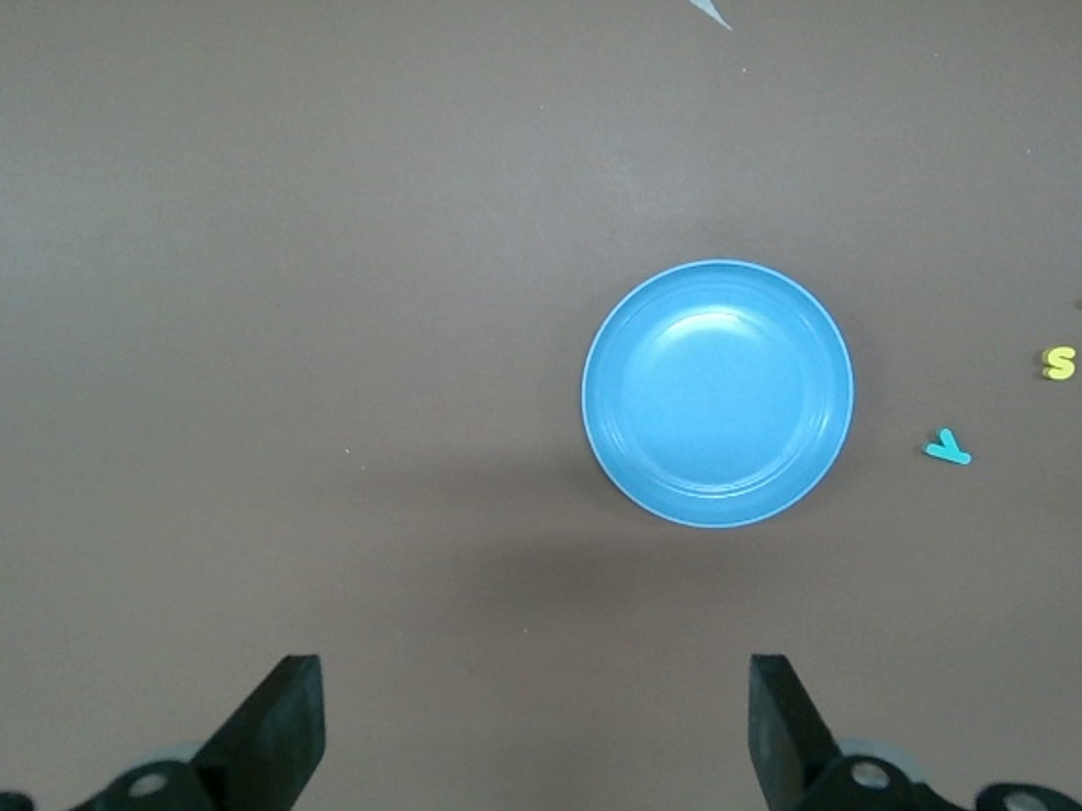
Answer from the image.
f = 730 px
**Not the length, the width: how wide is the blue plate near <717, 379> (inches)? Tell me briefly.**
The blue plate near <717, 379> has a width of 7.7 inches.

